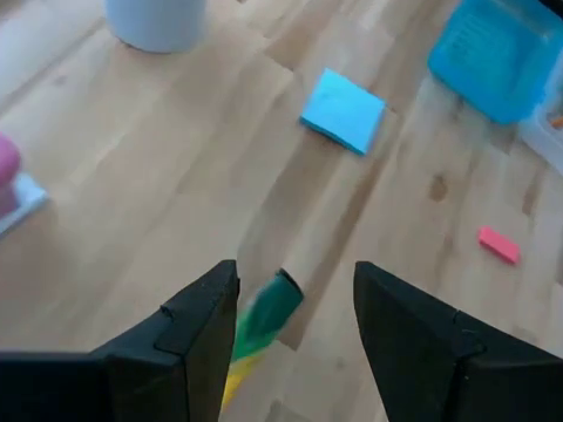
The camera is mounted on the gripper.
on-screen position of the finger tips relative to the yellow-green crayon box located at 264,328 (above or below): above
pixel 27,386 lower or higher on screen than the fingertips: lower
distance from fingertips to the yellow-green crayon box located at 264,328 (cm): 14.4
